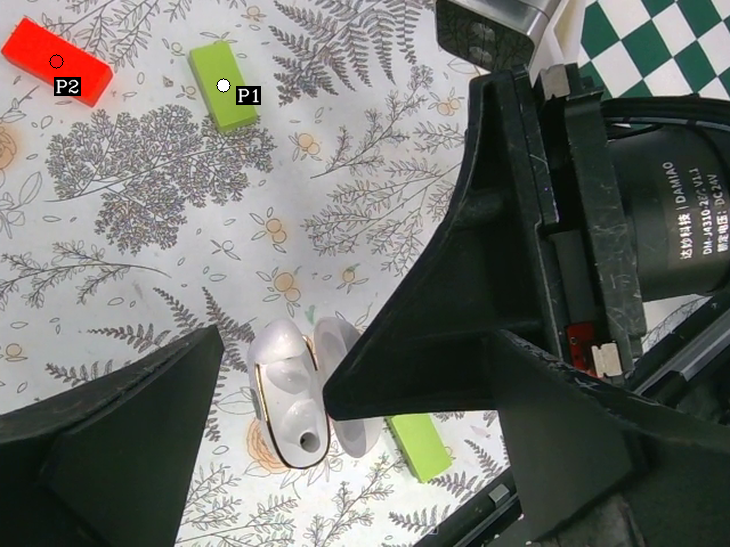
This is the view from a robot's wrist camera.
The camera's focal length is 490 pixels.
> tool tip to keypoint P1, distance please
22.0 cm
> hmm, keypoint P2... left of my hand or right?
left
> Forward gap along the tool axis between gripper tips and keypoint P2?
19.0 cm
